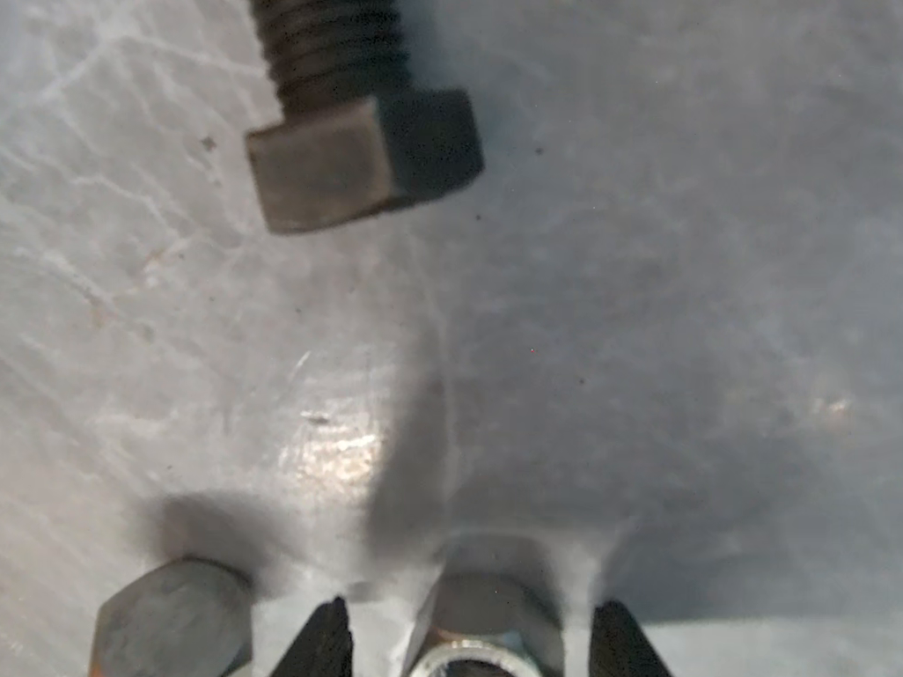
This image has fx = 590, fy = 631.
Operator: Suppose the silver hex-head screw seen at (168, 662) gets bumped rightward in the photo. Does that move it toward the centre?
Robot: yes
Operator: On a slide of this picture viewed from its reverse side, which way from the silver hex-head screw seen at (168, 662) is the silver hex nut seen at (485, 671), left or right?
Robot: left
